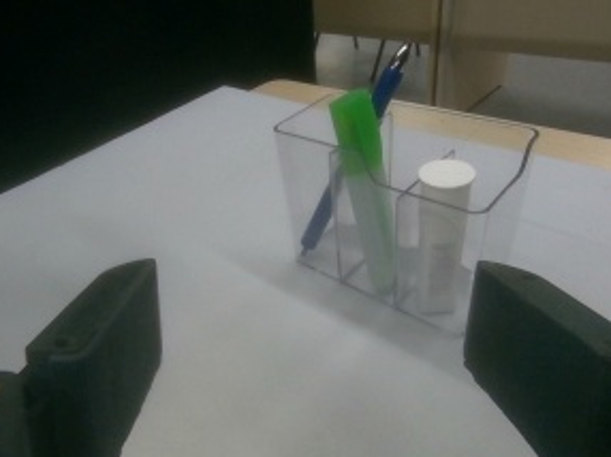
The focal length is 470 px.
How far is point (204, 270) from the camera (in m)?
0.340
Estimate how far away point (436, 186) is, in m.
0.219
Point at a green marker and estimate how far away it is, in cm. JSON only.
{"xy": [351, 109], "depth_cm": 23.7}
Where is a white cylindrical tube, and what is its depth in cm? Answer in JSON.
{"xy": [445, 176], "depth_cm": 22.4}
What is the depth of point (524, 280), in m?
0.079
